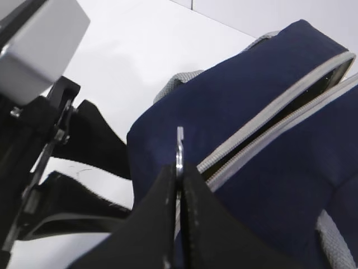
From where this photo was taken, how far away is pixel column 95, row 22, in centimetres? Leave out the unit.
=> 61.8
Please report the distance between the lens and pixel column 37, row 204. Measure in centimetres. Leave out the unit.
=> 14.9
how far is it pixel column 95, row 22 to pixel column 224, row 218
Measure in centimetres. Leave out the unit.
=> 63.1
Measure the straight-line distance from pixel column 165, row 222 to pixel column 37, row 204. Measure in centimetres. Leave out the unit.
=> 10.6
